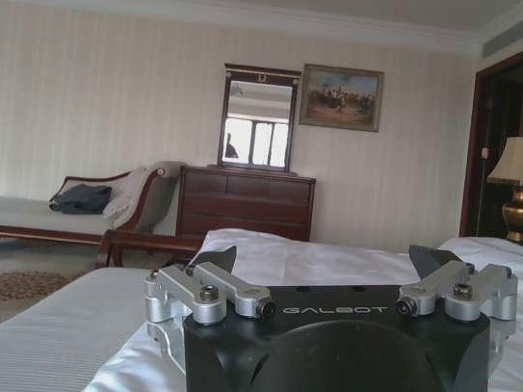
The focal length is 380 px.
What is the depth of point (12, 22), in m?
3.555
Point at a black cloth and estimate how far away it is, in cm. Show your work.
Position in the image: (84, 198)
Endpoints: (51, 199), (109, 199)
Apparent size = 109 − 51 = 58 px
Real size ≈ 45.7 cm
Depth = focal length × real size / apparent size = 380 × 45.7 / 58 = 299.4 cm
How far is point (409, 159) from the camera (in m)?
3.798
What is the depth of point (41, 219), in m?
2.879
